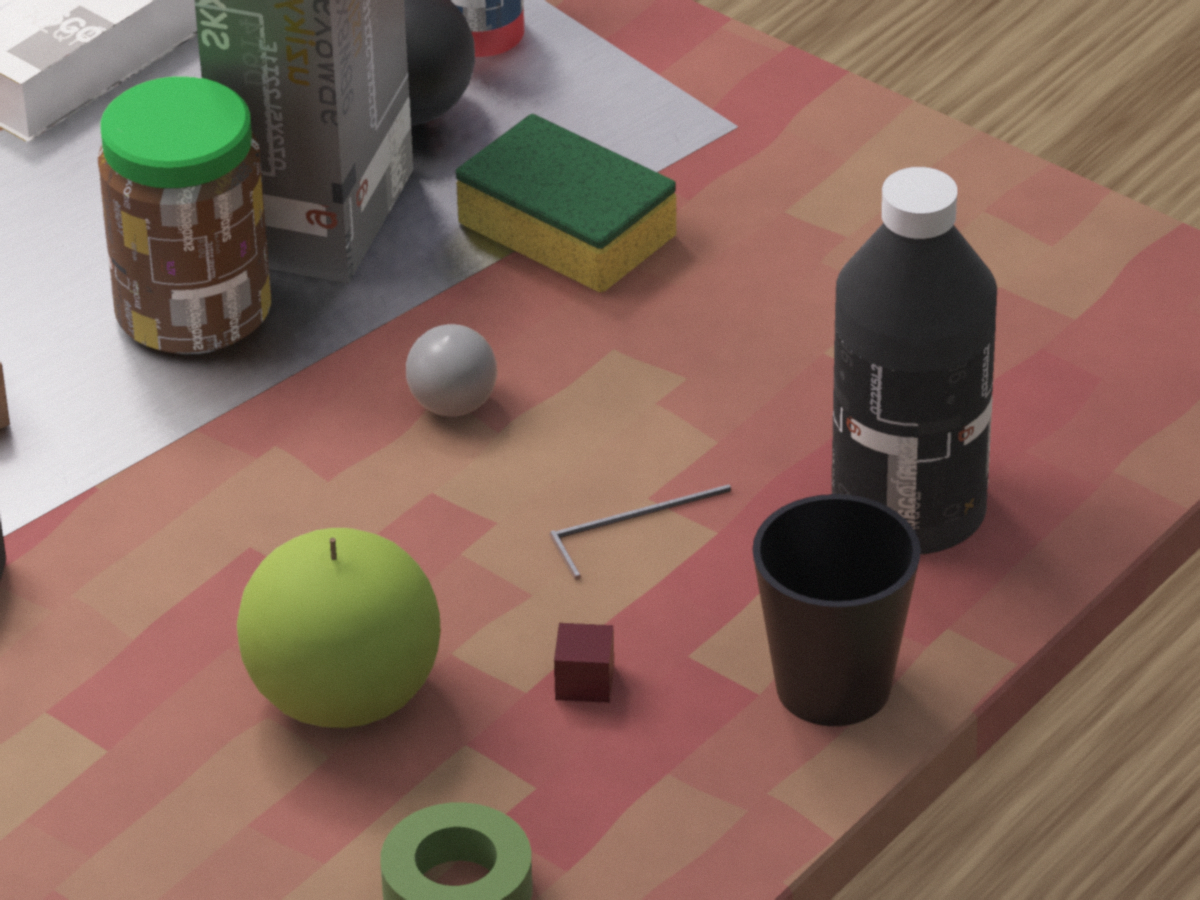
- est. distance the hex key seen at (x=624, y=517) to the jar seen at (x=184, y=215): 0.2 meters.
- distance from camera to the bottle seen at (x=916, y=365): 1.9 meters.
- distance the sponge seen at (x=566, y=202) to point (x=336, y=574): 0.3 meters.
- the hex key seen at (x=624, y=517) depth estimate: 2.0 meters.
